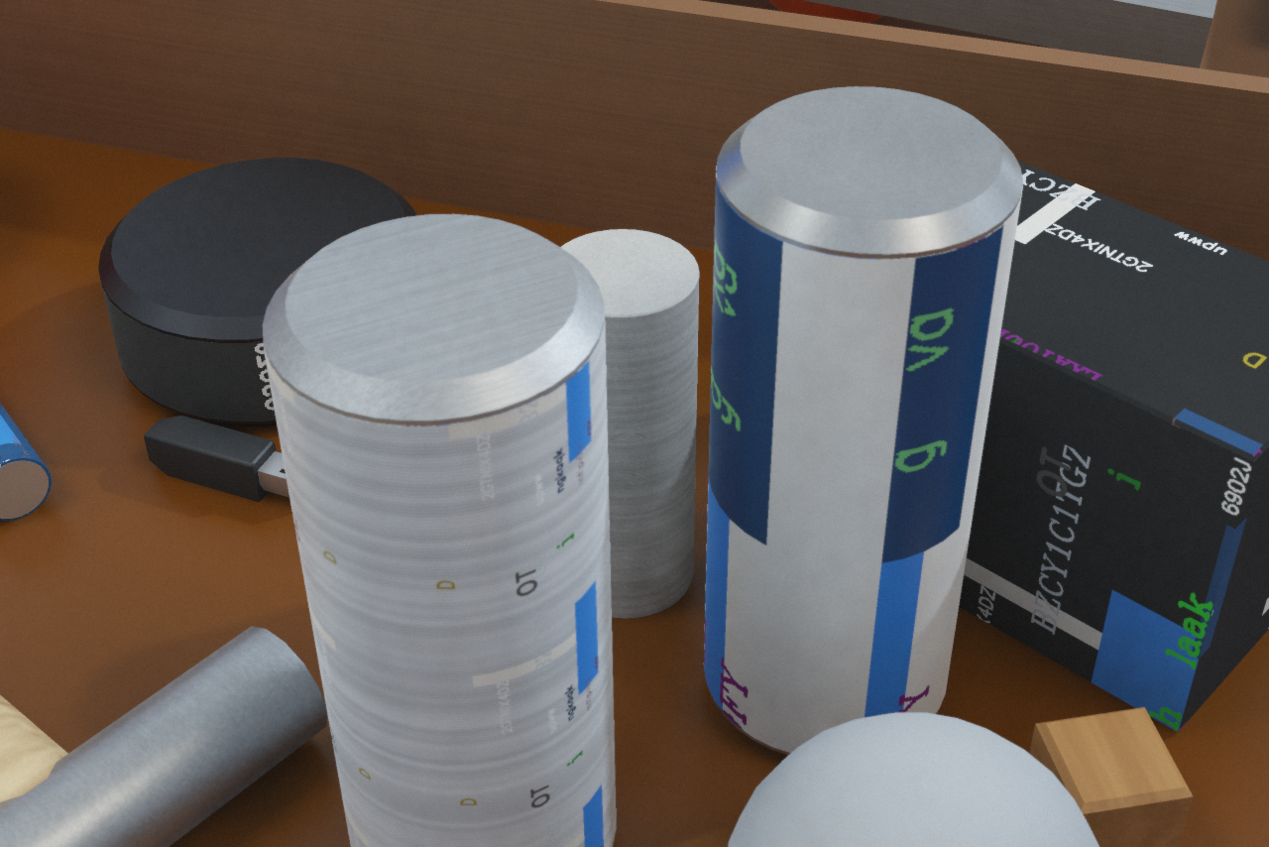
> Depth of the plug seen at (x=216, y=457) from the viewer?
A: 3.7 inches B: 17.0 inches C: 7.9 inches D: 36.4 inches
B
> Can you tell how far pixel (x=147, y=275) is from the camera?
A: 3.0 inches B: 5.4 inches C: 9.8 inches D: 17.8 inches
D
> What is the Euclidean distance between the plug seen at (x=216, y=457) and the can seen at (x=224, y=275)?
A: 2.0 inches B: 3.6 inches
A
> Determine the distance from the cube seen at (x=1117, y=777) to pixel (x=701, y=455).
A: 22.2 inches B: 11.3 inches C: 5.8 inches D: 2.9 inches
C
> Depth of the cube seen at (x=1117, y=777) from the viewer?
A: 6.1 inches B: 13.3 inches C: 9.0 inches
B
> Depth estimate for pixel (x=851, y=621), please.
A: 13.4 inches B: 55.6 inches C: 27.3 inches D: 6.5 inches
A
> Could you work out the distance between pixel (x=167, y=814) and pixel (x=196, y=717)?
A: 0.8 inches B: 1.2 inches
A
